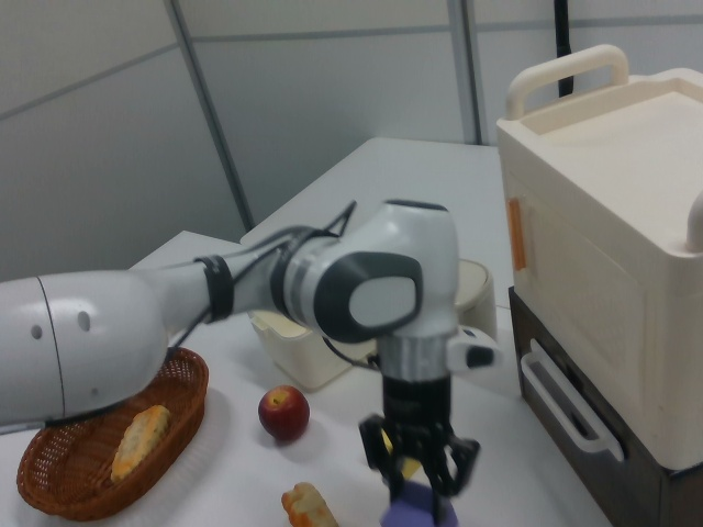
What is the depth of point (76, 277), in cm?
50.1
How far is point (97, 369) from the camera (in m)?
0.474
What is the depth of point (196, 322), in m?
0.638
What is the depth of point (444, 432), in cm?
69.3
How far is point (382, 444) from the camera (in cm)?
76.1
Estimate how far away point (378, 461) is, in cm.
74.9
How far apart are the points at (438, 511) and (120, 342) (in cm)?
40.8
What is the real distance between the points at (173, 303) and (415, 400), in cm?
25.9
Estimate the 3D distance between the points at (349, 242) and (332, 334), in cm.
8.6
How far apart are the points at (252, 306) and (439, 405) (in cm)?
21.7
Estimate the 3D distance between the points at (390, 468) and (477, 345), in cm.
17.8
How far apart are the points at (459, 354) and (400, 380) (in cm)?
6.7
